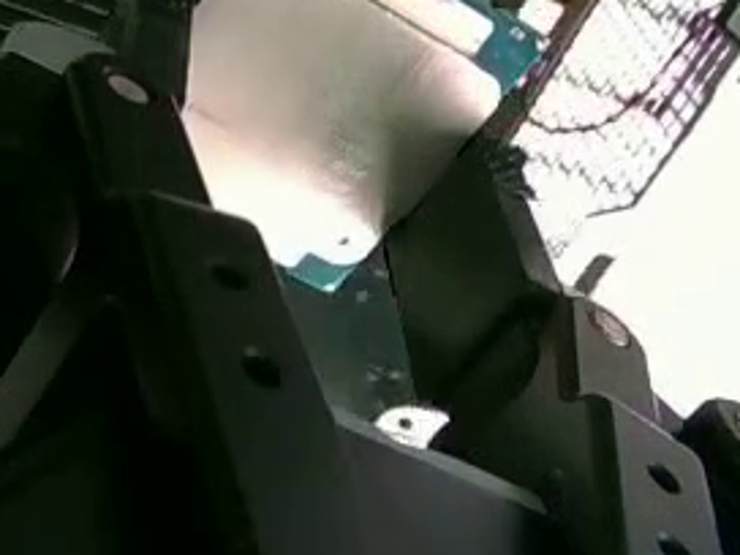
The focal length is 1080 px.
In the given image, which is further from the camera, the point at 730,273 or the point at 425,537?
the point at 730,273

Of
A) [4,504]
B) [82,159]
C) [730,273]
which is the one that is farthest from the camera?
[730,273]

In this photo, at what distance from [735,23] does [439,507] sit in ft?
0.721

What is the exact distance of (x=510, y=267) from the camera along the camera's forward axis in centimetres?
13.3

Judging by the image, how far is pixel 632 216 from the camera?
11.70 inches

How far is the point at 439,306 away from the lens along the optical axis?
14.4 cm

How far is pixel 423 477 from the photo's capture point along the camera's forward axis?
0.089 m

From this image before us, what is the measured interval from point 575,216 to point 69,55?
22.4 cm

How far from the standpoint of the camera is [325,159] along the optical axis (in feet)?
0.489

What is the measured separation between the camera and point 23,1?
38.8cm

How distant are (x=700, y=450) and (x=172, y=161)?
6.2 cm

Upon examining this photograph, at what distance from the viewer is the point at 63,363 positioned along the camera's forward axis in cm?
8.9

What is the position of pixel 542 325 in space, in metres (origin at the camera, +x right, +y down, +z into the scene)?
(0.019, 0.005, 0.127)

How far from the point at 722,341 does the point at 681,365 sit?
23 mm

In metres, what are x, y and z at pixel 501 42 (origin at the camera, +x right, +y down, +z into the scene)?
(0.017, -0.031, 0.142)

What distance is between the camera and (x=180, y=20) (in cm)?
12.8

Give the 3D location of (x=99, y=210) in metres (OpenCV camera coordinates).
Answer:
(-0.023, -0.006, 0.090)

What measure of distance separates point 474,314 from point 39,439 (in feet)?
0.232

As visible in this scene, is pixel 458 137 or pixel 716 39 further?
pixel 716 39

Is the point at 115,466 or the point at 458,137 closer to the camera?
the point at 115,466

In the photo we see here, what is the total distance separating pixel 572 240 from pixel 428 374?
18.3 centimetres

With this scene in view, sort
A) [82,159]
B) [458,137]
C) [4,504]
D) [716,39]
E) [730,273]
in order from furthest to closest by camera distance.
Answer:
1. [730,273]
2. [716,39]
3. [458,137]
4. [82,159]
5. [4,504]

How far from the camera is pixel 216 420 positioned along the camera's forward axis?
0.237 feet
